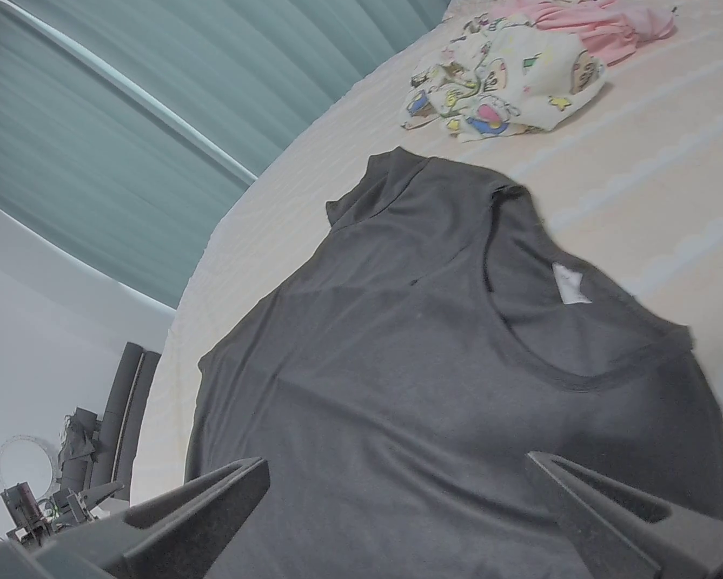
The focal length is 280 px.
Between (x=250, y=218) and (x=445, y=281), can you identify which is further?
(x=250, y=218)

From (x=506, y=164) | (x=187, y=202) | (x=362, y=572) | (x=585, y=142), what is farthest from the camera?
(x=187, y=202)

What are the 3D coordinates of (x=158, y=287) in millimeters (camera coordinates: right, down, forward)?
(-1769, -58, 2168)

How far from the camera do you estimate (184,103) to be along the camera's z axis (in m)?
1.243

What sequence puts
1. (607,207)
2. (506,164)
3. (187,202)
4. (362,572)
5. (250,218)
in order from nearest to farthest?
(362,572) → (607,207) → (506,164) → (250,218) → (187,202)

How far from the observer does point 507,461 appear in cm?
12.6

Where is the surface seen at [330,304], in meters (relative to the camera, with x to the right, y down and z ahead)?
(-0.035, 0.017, 0.316)

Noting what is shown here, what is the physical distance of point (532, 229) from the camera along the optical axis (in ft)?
0.626

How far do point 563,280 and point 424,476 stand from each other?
160 mm

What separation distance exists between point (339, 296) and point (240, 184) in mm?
1676

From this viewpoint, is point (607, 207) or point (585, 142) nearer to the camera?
point (607, 207)

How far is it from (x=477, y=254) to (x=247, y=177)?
5.725 ft

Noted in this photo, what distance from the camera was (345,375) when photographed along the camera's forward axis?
24.5 centimetres

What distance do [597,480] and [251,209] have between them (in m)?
1.106

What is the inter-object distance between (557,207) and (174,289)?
2.712 m

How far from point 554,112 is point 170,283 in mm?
2677

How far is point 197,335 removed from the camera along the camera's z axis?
0.697 m

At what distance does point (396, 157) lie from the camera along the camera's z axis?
1.170 ft

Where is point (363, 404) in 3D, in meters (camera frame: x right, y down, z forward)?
(0.001, 0.093, 0.215)

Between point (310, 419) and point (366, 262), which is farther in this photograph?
point (366, 262)

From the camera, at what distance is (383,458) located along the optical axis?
0.178 metres

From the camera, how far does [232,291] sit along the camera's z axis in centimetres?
63.5

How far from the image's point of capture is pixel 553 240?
0.180 m
